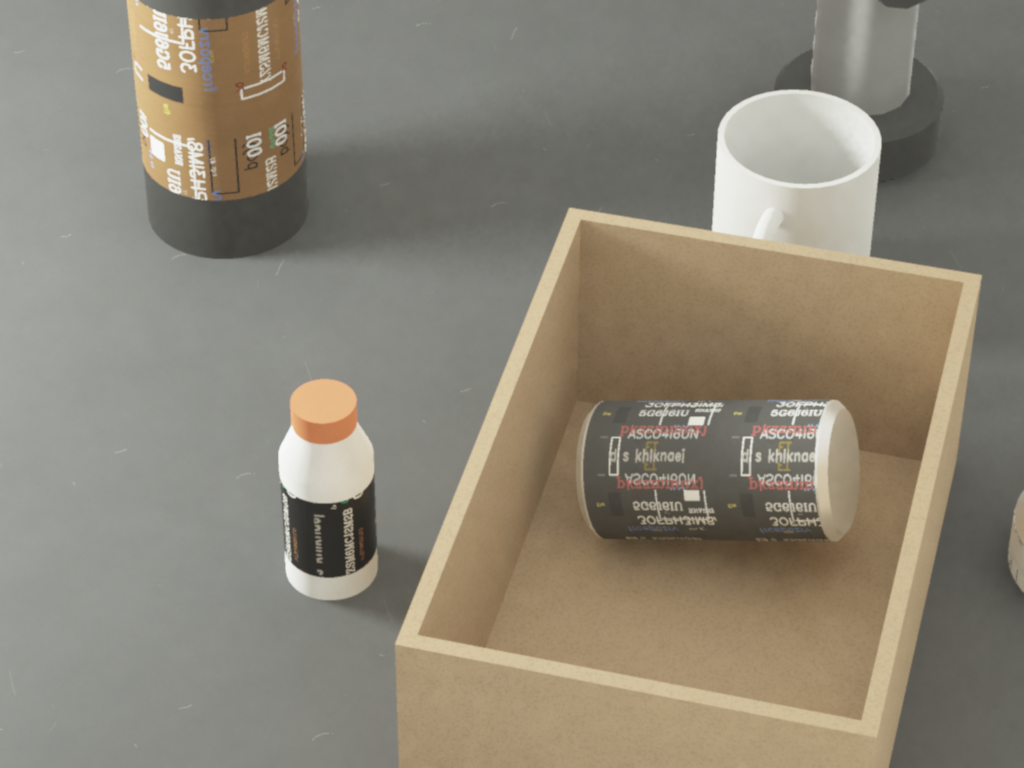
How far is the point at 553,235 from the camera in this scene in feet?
5.35

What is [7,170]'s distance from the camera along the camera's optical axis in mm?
1673

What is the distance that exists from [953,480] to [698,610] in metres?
0.16

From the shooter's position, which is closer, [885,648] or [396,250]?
[885,648]

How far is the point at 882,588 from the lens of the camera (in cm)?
142.7

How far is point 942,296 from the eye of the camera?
1.42 meters

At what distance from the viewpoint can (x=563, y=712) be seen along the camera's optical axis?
4.063ft

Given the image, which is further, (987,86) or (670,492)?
(987,86)

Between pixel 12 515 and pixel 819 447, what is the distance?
39.7cm

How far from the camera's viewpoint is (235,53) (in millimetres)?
1528

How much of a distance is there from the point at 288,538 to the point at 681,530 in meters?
0.18

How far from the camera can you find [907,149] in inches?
65.08

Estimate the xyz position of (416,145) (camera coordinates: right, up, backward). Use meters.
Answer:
(-0.054, 0.134, -1.691)

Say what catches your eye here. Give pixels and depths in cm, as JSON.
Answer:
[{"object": "can", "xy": [719, 470], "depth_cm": 138.6}]

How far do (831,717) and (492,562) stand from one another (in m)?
0.22

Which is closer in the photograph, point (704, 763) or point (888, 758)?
point (704, 763)

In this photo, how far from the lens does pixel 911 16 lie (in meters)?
1.62

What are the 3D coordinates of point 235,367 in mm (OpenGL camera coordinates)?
(-142, 8, -1549)
